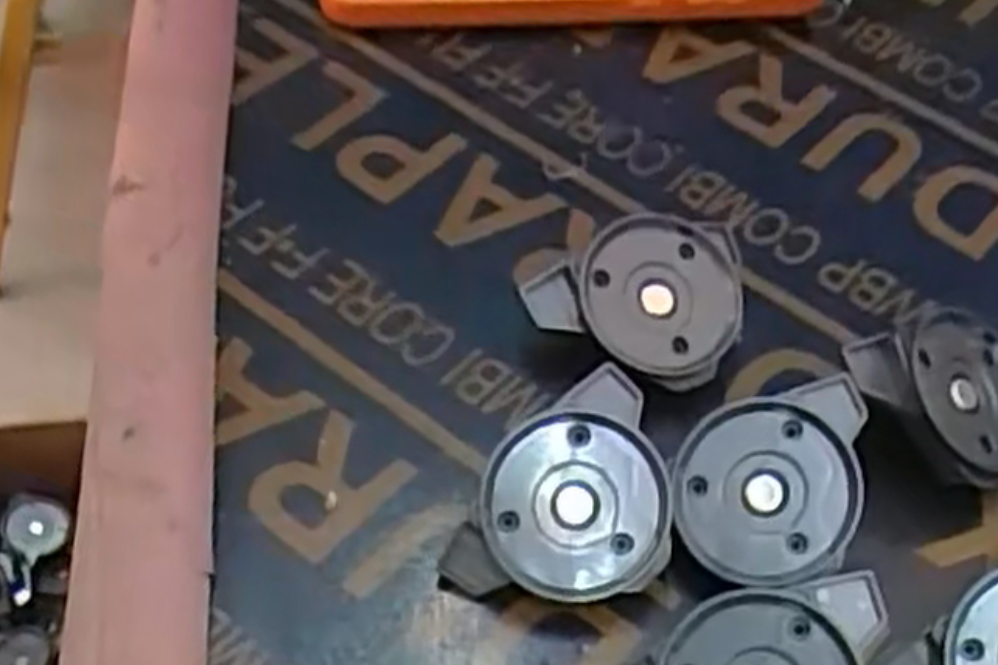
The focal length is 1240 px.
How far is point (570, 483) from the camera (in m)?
0.277
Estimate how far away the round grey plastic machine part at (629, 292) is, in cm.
32.0
